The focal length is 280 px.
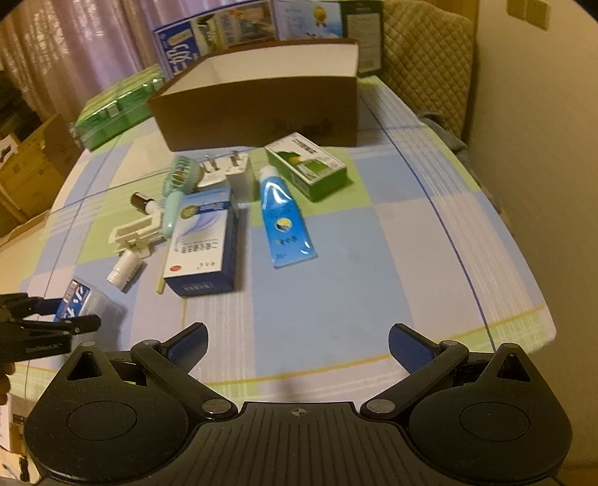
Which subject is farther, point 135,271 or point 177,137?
point 177,137

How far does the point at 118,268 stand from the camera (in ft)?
0.94

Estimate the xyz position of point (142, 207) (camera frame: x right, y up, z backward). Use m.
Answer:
(-0.228, 0.075, -0.358)

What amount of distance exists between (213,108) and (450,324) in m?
0.42

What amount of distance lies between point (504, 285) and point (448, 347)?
0.23 meters

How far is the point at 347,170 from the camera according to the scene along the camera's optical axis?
33.1 centimetres

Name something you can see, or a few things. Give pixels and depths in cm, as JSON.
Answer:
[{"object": "brown open cardboard box", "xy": [261, 109], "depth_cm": 36.5}, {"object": "blue medicine box", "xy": [204, 243], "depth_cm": 26.9}, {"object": "quilted chair", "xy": [423, 59], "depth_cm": 62.5}, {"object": "blue tube", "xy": [282, 220], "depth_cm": 31.6}, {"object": "checked tablecloth", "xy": [336, 298], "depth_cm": 26.3}, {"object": "green box", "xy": [306, 163], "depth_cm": 33.6}]

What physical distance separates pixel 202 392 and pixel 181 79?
57.3 cm

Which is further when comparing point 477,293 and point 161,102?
point 161,102

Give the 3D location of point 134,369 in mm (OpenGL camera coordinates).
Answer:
(-53, -36, -75)

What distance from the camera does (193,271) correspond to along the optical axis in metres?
0.25

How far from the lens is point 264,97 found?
345 millimetres

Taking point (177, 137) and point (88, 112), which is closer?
point (177, 137)

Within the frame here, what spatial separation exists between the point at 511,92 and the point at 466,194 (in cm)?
66.1

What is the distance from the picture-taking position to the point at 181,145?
0.44 m

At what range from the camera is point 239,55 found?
1.600 ft

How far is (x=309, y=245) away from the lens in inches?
11.74

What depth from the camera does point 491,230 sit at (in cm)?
27.9
